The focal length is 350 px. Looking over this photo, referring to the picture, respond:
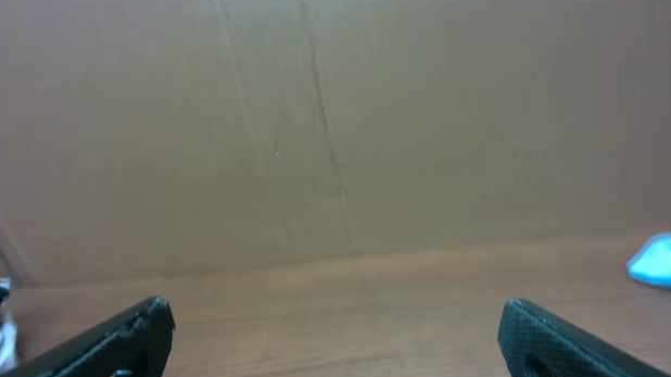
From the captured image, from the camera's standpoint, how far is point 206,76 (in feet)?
2.050

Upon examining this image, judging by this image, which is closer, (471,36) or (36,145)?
(471,36)

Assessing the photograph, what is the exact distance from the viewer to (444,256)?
641 mm

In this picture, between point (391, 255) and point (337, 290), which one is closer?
point (337, 290)

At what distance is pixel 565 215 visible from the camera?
2.021ft

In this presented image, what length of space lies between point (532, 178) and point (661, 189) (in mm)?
203

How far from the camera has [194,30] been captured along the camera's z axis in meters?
0.600

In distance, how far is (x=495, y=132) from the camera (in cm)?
58.7

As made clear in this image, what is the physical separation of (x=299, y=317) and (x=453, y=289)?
246mm

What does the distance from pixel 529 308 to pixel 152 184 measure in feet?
2.499

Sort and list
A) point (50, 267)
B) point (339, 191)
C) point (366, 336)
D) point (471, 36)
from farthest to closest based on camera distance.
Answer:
point (50, 267) > point (339, 191) > point (471, 36) > point (366, 336)

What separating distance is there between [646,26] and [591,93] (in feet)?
0.355

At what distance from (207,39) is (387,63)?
0.309m

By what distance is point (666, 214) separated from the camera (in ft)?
1.933

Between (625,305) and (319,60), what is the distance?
1.836ft

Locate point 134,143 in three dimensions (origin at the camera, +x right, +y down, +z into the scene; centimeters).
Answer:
(-39.8, -8.8, 69.3)

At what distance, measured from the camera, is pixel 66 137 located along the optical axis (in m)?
0.709

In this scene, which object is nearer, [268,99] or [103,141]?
[268,99]

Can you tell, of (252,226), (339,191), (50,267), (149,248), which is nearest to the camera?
(339,191)

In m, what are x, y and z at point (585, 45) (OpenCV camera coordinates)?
(0.378, -0.216, 0.525)

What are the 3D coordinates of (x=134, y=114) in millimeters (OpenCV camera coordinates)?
(-386, -141, 670)

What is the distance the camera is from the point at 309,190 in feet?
2.205

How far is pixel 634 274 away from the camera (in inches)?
19.23
